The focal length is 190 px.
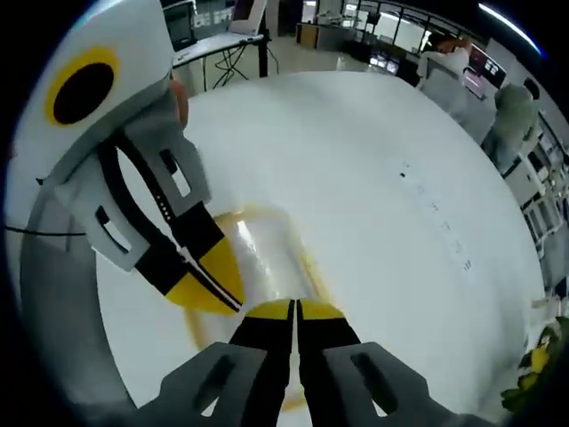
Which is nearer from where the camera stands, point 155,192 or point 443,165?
point 155,192

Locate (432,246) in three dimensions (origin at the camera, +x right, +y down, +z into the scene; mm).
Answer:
(225, 48, 236)

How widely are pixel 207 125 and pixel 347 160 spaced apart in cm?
30.1

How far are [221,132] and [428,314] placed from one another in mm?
482

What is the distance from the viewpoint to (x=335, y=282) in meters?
0.213

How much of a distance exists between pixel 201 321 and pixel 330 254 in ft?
0.594

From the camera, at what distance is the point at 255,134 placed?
33.2cm

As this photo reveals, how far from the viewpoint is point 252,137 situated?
0.328 m

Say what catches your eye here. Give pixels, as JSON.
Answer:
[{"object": "clear lid", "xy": [267, 259]}]

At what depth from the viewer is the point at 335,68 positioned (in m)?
2.571

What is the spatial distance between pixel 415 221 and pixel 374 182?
0.094 metres

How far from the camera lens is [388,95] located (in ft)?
1.599

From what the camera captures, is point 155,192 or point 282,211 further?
point 282,211

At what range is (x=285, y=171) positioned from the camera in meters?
0.289

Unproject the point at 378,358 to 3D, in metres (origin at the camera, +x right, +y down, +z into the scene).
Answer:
(0.031, 0.051, 0.048)

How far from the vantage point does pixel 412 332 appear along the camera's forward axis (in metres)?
0.177

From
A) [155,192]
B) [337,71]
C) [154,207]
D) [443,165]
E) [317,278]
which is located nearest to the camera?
[155,192]

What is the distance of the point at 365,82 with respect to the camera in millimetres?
529
